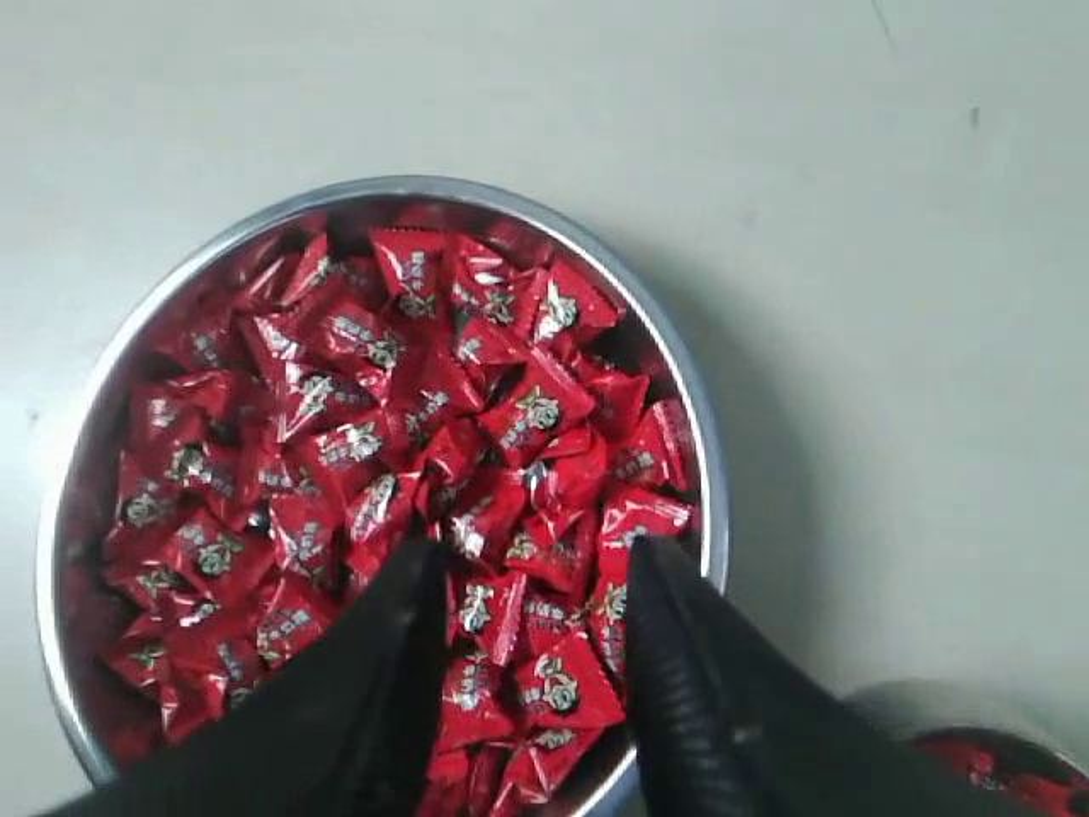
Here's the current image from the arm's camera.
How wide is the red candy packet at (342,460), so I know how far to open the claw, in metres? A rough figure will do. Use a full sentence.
The estimated width of the red candy packet at (342,460) is 0.02m.

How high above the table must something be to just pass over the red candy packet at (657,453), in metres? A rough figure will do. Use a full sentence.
Measured up from the table, the highest point of the red candy packet at (657,453) is at 0.03m.

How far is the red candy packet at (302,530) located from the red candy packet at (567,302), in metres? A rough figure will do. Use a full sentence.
Measured in 3D, the distance from the red candy packet at (302,530) to the red candy packet at (567,302) is 0.12m.

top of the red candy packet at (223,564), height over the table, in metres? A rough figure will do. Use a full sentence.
The top of the red candy packet at (223,564) is 0.02m above the table.

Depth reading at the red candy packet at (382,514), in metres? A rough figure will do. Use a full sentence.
Relative to the camera, the red candy packet at (382,514) sits at a depth of 0.28m.

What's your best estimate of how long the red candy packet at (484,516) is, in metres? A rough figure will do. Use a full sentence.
The longest visible dimension of the red candy packet at (484,516) is 0.03m.

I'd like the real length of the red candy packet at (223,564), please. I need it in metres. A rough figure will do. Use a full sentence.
The estimate for the length of the red candy packet at (223,564) is 0.03m.

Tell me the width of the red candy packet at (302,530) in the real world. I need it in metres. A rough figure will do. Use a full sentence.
From the image, the width of the red candy packet at (302,530) is estimated at 0.02m.

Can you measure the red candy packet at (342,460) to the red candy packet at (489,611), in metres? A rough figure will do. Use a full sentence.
As the crow flies, the red candy packet at (342,460) to the red candy packet at (489,611) is 0.07m.

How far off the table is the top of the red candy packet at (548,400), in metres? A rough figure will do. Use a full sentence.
Measured up from the table, the highest point of the red candy packet at (548,400) is at 0.02m.

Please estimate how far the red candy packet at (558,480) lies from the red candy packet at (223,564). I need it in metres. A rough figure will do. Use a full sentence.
The Euclidean distance from the red candy packet at (558,480) to the red candy packet at (223,564) measures 0.12m.

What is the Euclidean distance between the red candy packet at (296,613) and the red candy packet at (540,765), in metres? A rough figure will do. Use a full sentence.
The distance separating the red candy packet at (296,613) and the red candy packet at (540,765) is roughly 0.09m.

